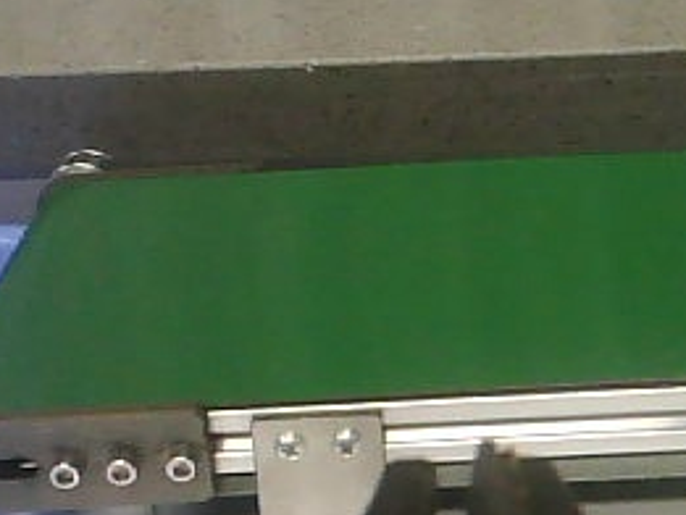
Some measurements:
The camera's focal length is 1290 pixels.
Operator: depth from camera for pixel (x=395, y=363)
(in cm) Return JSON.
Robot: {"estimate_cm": 34.7}
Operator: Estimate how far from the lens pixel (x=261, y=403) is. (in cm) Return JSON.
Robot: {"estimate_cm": 33.5}
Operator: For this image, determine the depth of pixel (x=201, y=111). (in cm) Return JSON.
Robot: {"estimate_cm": 50.8}
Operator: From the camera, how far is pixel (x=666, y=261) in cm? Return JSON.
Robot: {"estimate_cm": 38.3}
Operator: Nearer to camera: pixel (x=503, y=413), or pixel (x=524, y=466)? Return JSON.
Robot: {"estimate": "pixel (x=524, y=466)"}
